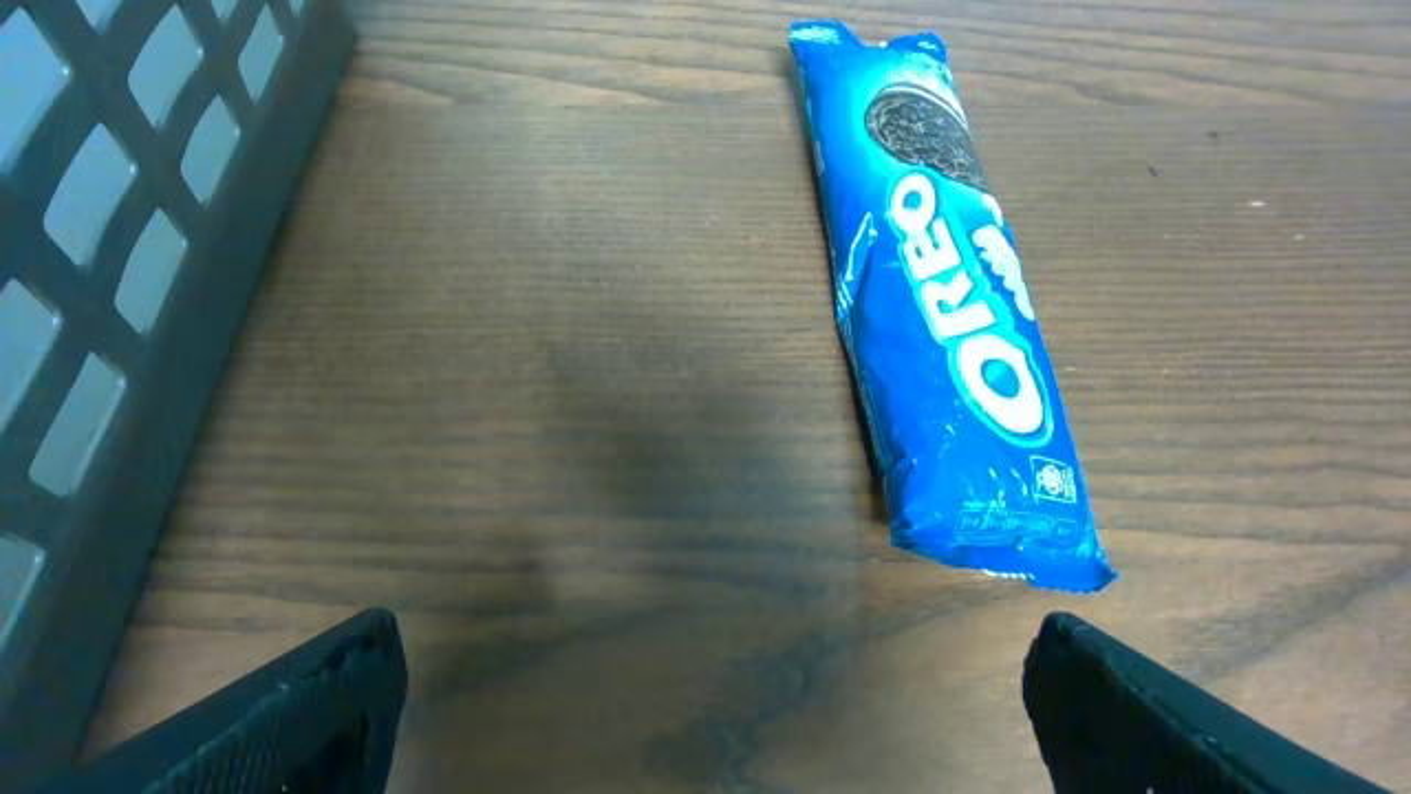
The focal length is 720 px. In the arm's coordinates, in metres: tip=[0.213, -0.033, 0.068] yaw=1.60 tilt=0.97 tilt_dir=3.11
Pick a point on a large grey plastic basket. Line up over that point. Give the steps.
Large grey plastic basket: at (111, 331)
Where the gripper would land: (677, 716)
Offset right in the picture: about -0.114 m
Offset up in the picture: about 0.061 m
Picture right, in the arm's axes = (cos(yaw), sin(yaw)) = (cos(1.60), sin(1.60)) = (-0.029, 1.000)
Picture up, in the arm's axes = (-sin(yaw), cos(yaw)) = (-1.000, -0.029)
Move = offset right * picture right + offset up * picture up = -0.114 * (-0.029, 1.000) + 0.061 * (-1.000, -0.029) = (-0.058, -0.116) m
New position = tip + move = (0.213, -0.033) + (-0.058, -0.116) = (0.155, -0.149) m
Distance to move = sqrt((-0.058)^2 + (-0.116)^2) = 0.130 m
Already lined up (within 0.02 m)? 0.130 >= 0.02, so no
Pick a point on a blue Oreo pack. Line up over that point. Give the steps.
Blue Oreo pack: at (951, 287)
Where the gripper would land: (677, 716)
Offset right in the picture: about 0.072 m
Offset up in the picture: about 0.107 m
Picture right, in the arm's axes = (cos(yaw), sin(yaw)) = (cos(1.60), sin(1.60)) = (-0.029, 1.000)
Picture up, in the arm's axes = (-sin(yaw), cos(yaw)) = (-1.000, -0.029)
Move = offset right * picture right + offset up * picture up = 0.072 * (-0.029, 1.000) + 0.107 * (-1.000, -0.029) = (-0.109, 0.069) m
New position = tip + move = (0.213, -0.033) + (-0.109, 0.069) = (0.104, 0.036) m
Distance to move = sqrt((-0.109)^2 + 0.069^2) = 0.129 m
Already lined up (within 0.02 m)? 0.129 >= 0.02, so no
